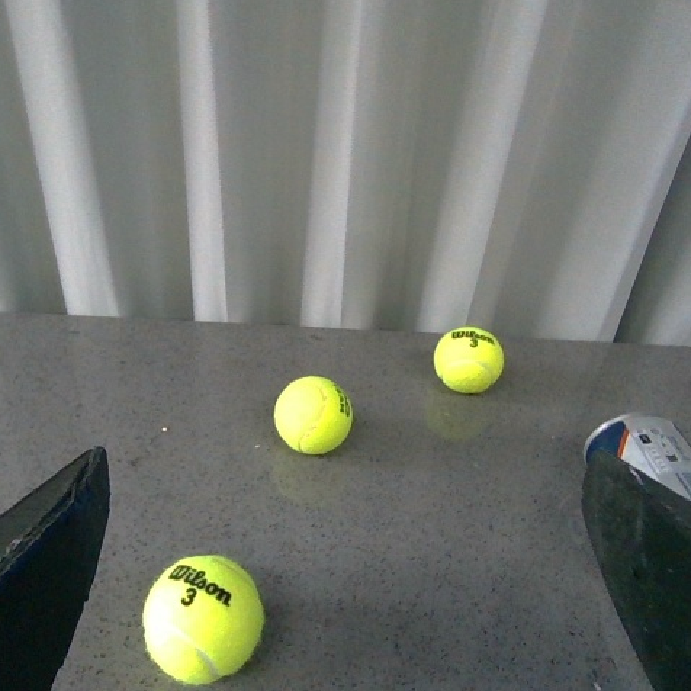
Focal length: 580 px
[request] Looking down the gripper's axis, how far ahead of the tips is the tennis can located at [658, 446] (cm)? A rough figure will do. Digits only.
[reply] 25
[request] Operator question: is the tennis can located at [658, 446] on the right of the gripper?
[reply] yep
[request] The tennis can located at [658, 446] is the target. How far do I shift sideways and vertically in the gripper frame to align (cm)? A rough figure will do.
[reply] right: 26 and down: 20
